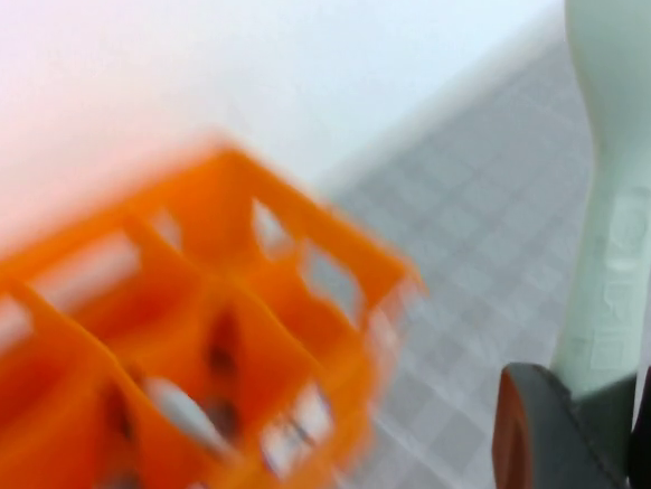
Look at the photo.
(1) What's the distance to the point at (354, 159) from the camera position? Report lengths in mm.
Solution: Roughly 545 mm.
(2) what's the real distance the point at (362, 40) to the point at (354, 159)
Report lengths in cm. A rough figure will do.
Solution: Roughly 11 cm.
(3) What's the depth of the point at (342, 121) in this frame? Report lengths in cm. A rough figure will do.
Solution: Roughly 50 cm.
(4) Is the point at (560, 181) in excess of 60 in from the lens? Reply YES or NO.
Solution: NO.
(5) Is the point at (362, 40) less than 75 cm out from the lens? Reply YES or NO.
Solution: YES.
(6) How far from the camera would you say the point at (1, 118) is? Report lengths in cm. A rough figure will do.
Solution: Roughly 29 cm.
